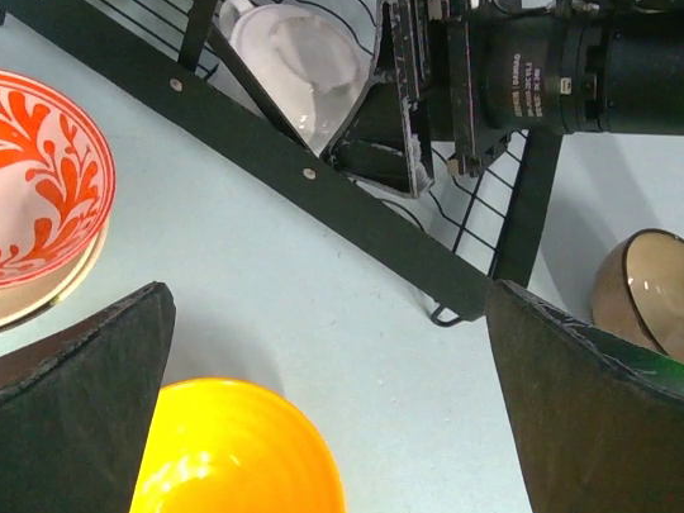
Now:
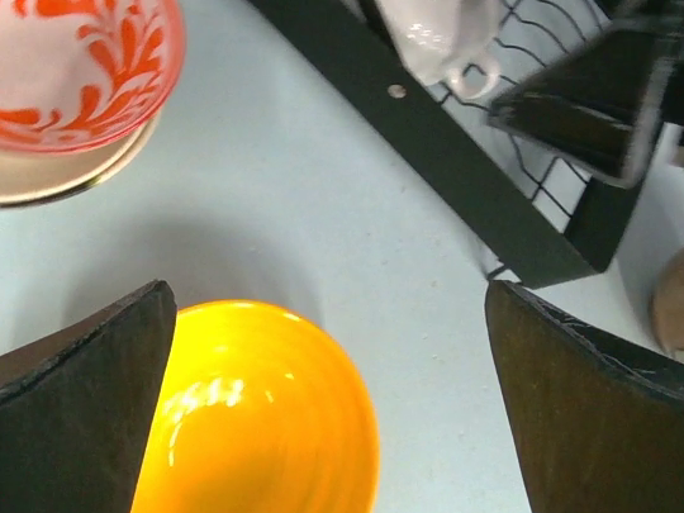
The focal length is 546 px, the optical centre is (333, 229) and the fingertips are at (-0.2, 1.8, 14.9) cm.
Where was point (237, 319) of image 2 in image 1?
[201, 396]
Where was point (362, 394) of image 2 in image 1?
[319, 444]
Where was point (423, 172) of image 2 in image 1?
[349, 237]
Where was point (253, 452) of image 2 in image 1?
out of view
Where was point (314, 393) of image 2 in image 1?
[278, 451]
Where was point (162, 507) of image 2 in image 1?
out of view
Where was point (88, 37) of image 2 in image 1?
[35, 178]
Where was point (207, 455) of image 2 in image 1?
out of view
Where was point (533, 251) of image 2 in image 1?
[460, 286]
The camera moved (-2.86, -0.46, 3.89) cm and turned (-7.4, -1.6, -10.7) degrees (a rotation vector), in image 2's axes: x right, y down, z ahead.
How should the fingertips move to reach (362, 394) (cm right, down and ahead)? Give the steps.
Match in image 1: (319, 444)
Lens distortion: small
Without the rotation = (319, 444) rotated by (7.4, 1.6, 10.7) degrees = (303, 362)
Shift in x = 303 - 362 = -59 px
Pixels from centre = 303 - 333 = -30 px
Depth = (focal length × move right - pixels from centre × move ahead) / shift = (546 × (-2.86) - (-30) × 3.89) / (-59) = (-1561.56 - (-116.7)) / (-59) = -1444.86 / (-59) = 24.5 cm
Right of the camera = (x - centre x) × depth / focal length = (362 - 333) × 24.5 / 546 = 1.3 cm
Down from the camera = (y - centre y) × depth / focal length = (394 - 229) × 24.5 / 546 = 7.4 cm
From the fingertips = (right, down, depth) - fingertips = (1.3, 7.4, 24.5) - (-0.2, 1.8, 14.9) = (1.5, 5.6, 9.6) cm
Between the fingers? no
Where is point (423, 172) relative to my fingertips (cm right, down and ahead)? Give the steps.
Match in image 1: (349, 237)
Lens distortion: small
Without the rotation = (349, 237) rotated by (7.4, 1.6, 10.7) degrees = (369, 171)
Shift in x = 369 - 423 = -54 px
Pixels from centre = 369 - 333 = 36 px
Depth = (focal length × move right - pixels from centre × move ahead) / shift = (546 × (-2.86) - 36 × 3.89) / (-54) = (-1561.56 - 140.04) / (-54) = -1701.6 / (-54) = 31.5 cm
Right of the camera = (x - centre x) × depth / focal length = (423 - 333) × 31.5 / 546 = 5.2 cm
Down from the camera = (y - centre y) × depth / focal length = (172 - 229) × 31.5 / 546 = -3.3 cm
From the fingertips = (right, down, depth) - fingertips = (5.2, -3.3, 31.5) - (-0.2, 1.8, 14.9) = (5.4, -5.1, 16.6) cm
Between the fingers? no
